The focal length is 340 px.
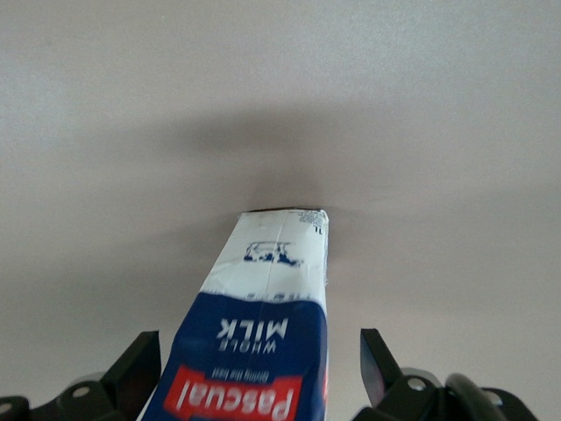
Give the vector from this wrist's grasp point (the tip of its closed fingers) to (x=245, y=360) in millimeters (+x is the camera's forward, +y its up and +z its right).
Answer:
(-39, 5, -3)

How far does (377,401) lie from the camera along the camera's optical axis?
121 mm

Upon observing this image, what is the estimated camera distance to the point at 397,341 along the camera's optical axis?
32.8cm

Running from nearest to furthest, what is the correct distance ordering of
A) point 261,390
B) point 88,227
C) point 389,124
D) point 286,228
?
point 261,390
point 286,228
point 389,124
point 88,227

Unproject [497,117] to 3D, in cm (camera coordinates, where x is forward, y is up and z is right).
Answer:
(25.2, 7.0, 16.1)

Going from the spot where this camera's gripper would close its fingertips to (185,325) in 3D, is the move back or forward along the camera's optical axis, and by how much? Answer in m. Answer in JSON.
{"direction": "back", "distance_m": 0.019}

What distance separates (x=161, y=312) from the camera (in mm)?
338

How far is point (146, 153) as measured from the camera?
11.15 inches

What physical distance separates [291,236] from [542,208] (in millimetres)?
211

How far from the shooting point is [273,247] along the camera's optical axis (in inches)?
8.24

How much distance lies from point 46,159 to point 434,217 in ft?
1.10

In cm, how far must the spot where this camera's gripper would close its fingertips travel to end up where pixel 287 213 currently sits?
12.5

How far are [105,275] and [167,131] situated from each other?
0.523 ft

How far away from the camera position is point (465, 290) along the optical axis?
0.30 m

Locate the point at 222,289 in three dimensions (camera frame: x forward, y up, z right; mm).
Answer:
(170, -39, -30)

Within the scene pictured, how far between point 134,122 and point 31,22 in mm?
101

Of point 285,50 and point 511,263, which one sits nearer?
point 285,50

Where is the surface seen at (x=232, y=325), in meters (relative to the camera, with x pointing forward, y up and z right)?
(0.143, -0.048, -0.021)

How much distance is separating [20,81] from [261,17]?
0.20 meters

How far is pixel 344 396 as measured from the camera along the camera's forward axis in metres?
0.36

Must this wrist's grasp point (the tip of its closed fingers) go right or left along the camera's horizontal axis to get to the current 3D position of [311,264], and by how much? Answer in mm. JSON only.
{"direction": "right", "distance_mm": 27}

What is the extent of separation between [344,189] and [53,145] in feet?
0.82

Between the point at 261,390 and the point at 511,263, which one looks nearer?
the point at 261,390

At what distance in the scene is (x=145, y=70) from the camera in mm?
261

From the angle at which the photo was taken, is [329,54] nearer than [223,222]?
Yes

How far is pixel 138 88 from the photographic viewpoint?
0.27 m

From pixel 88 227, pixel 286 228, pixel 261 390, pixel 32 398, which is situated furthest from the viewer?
pixel 32 398
